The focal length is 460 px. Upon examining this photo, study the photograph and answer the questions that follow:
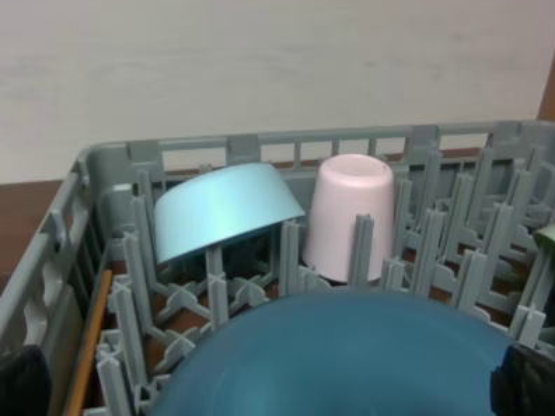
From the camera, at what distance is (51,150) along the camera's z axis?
1.860 feet

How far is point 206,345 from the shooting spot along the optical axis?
20.9cm

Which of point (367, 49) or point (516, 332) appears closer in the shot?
point (516, 332)

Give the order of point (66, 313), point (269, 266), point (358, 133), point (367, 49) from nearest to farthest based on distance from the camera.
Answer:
point (66, 313) < point (269, 266) < point (358, 133) < point (367, 49)

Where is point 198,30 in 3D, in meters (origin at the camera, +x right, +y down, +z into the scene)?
(-0.095, -0.213, 0.545)

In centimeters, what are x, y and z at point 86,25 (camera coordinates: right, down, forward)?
(-21.9, -20.8, 51.6)

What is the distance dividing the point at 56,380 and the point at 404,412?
19.5 centimetres

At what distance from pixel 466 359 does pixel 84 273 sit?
0.277 m

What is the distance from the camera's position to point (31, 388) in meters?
0.087

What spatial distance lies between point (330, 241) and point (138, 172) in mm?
186

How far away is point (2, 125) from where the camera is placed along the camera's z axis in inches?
21.30

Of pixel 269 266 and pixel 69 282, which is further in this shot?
pixel 269 266

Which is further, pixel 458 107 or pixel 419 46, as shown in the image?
pixel 458 107

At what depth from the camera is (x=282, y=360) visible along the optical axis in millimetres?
190

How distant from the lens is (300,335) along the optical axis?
201 millimetres

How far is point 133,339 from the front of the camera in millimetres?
247

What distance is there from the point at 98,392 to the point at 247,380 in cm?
14.9

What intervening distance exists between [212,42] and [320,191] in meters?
0.308

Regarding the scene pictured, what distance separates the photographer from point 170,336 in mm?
310

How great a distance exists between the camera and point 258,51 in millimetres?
571

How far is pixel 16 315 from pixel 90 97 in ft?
1.293

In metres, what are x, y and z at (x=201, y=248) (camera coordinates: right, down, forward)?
(-0.048, 0.026, 0.283)

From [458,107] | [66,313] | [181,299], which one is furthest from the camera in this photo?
[458,107]
